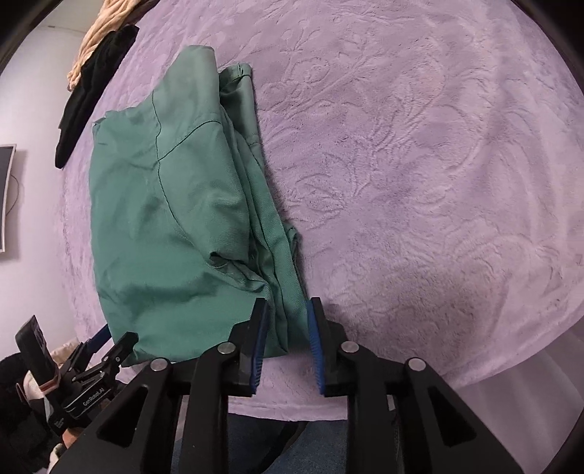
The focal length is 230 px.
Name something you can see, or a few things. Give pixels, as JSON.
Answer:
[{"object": "monitor", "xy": [2, 191]}, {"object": "black garment", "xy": [88, 95]}]

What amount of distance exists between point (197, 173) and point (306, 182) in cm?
7.2

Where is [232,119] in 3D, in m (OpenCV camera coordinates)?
(-0.044, -0.106, 0.160)

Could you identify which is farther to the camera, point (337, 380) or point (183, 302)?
point (183, 302)

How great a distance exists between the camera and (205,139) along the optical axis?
0.128 meters

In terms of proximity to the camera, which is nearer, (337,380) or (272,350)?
(337,380)

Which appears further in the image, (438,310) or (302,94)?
(302,94)

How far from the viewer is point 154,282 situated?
0.160 m

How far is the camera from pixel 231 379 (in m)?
0.065

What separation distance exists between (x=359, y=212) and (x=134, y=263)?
19.5cm

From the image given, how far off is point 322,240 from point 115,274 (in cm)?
20.8

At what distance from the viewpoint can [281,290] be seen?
135 millimetres

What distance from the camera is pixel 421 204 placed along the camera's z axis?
112 millimetres

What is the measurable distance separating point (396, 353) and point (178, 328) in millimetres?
160

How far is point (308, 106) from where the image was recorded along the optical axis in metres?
0.143

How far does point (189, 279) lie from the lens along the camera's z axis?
0.145 metres

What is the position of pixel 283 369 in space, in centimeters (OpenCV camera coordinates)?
(-0.2, 8.8, 14.7)

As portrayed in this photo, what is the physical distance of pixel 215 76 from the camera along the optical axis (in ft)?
0.430
